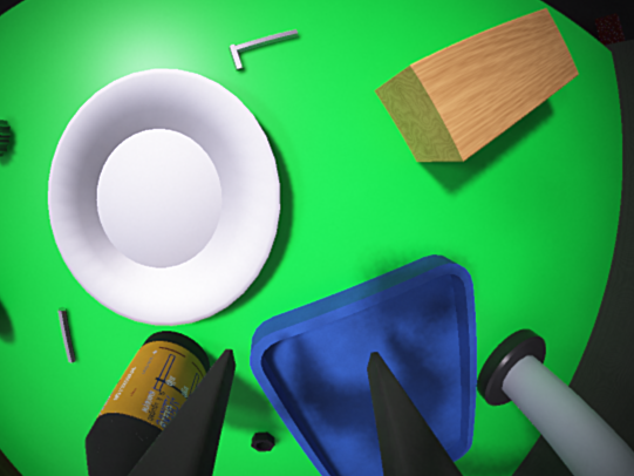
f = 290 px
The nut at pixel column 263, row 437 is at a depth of 21.2 cm.
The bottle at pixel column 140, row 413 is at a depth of 10.7 cm.
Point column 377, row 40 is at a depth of 16.0 cm.
